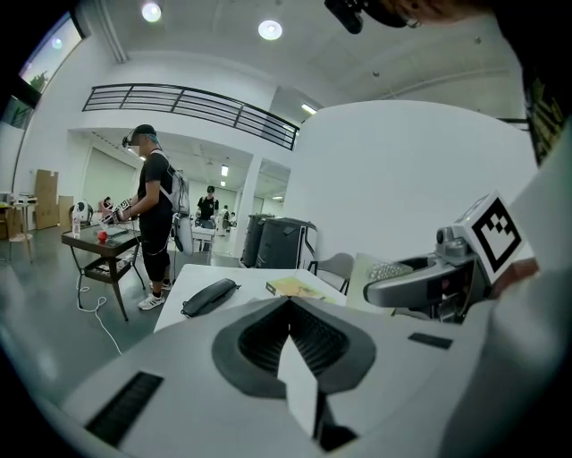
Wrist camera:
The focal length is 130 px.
Question: Distance between the spot at (249, 161) and the spot at (338, 261) please
Answer in meters.
Answer: 3.26 m

Question: Distance between the spot at (270, 220) and the spot at (229, 270) please
Answer in meters.
Answer: 1.08 m

Question: Distance between the spot at (286, 353) and the spot at (309, 216) please
Answer in meters.
Answer: 2.10 m

Question: I want the depth gap: how far behind the spot at (286, 353) is the spot at (249, 161) in meters?
Answer: 3.05 m

Question: which one closer to camera, the spot at (229, 270) or the spot at (273, 248)?
Answer: The spot at (229, 270)

Question: How far is the spot at (270, 220) from where the picture was taken in meters?
Answer: 1.64 m

Question: How much distance separates the camera from the spot at (309, 216) in meters?
Answer: 2.24 m

